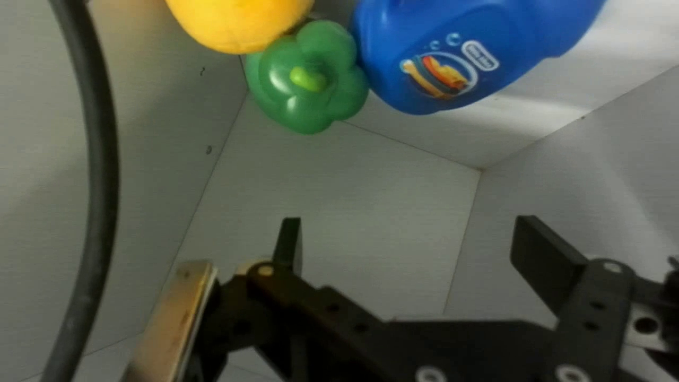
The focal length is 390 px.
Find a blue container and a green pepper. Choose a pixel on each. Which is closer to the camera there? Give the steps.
Blue container: at (446, 49), depth ≈ 15.2 cm
Green pepper: at (307, 83), depth ≈ 17.4 cm
Comparison: 15.2 < 17.4
Closer: blue container
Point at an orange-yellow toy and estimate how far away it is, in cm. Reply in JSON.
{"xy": [234, 25], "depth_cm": 16.8}
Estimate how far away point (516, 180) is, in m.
0.278
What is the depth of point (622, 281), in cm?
10.9
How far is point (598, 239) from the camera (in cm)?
18.9
